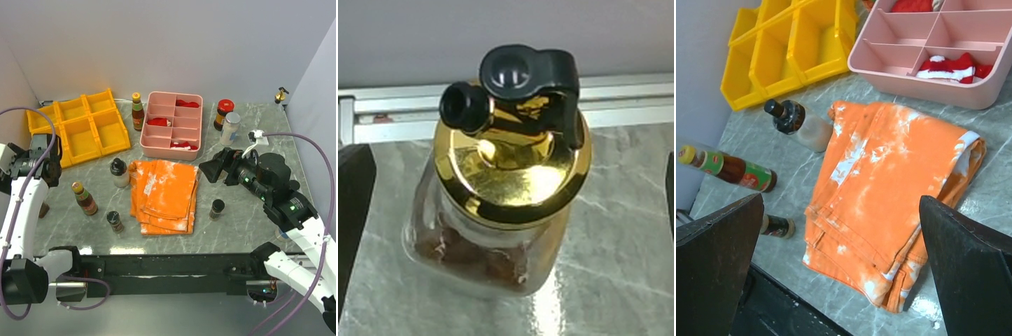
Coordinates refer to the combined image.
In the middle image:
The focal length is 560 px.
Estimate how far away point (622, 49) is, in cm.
41.5
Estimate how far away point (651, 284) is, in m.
0.374
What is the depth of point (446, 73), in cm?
42.5
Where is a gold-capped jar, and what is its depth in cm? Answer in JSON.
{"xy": [512, 164], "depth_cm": 11.7}
